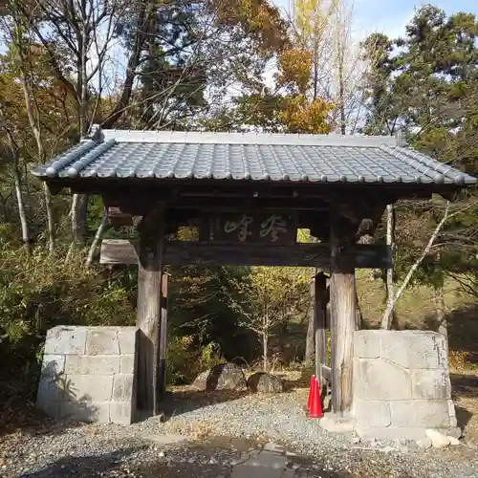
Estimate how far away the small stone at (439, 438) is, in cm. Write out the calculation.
Opposite edges: (425, 432), (449, 445)
Real span ≈ 31.8 cm
Span in the image = √((449 − 425)² + (445 − 432)²) = 27 px
Focal length ≈ 450 px
Distance = focal length × real span / span in the image = 450 × 31.8 / 27 = 530.0 cm
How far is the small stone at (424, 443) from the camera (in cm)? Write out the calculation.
Opposite edges: (418, 446), (430, 440)
Real span ≈ 15.7 cm
Span in the image = √((430 − 418)² + (446 − 440)²) = 13 px
Distance = focal length × real span / span in the image = 450 × 15.7 / 13 = 543.5 cm
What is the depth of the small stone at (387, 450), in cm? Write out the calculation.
Opposite edges: (379, 450), (396, 448)
Real span ≈ 18.8 cm
Span in the image = √((396 − 379)² + (450 − 448)²) = 17 px
Distance = focal length × real span / span in the image = 450 × 18.8 / 17 = 497.6 cm
